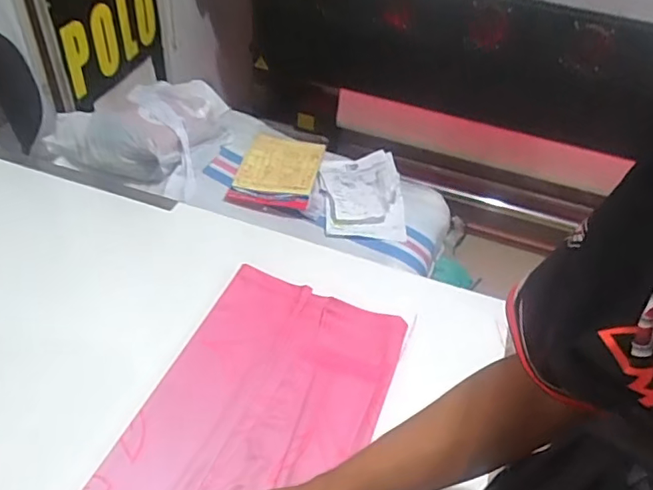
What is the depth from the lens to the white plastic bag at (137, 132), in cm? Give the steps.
Opposite edges: (45, 138), (219, 137)
Actual size across the line of sight ≈ 36.6 cm
Size in the image = sqrt((219 - 45)^2 + (138 - 137)^2) = 174 px
Focal length ≈ 520 px
Depth = focal length * actual size / size in the image = 520 * 36.6 / 174 = 109.4 cm
